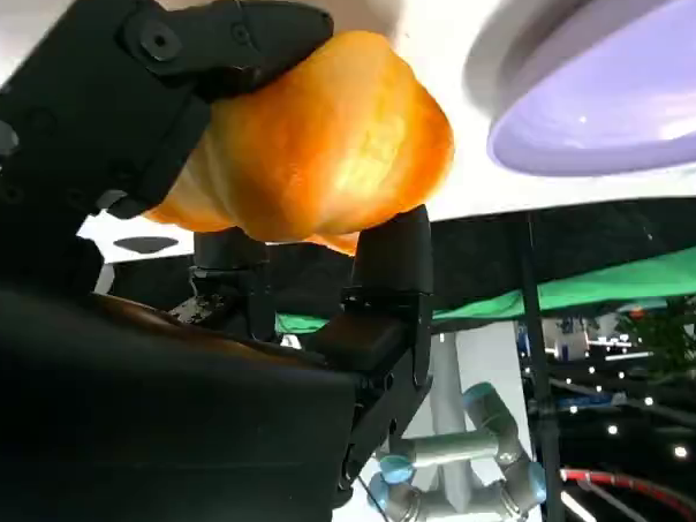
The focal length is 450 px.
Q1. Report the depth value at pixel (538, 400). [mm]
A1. 718mm.

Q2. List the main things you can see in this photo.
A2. A bread roll, black gripper fingers, a light purple dish, a white surface, green fabric and a grey robot arm with blue caps are in view.

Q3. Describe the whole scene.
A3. A black robotic gripper is holding a golden-brown bread roll near a white surface with a light purple dish on it. Behind it are some green fabric and a grey robot arm with blue joint caps. The background on the right is dark and dotted with bright lights.

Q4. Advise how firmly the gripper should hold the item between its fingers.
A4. Gently, to avoid squashing it.

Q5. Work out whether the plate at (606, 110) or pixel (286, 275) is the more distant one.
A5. Pixel (286, 275).

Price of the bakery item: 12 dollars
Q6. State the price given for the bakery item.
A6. The bakery item is priced at 12 dollars.

